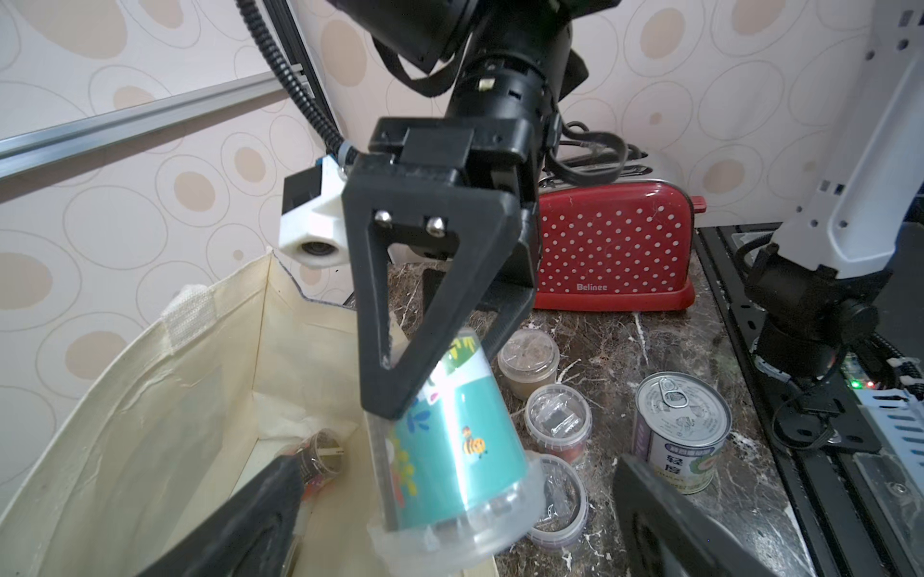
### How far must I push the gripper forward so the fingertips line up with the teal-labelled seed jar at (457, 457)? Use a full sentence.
The fingertips would draw even with the teal-labelled seed jar at (457, 457) after a forward move of 0.011 meters.

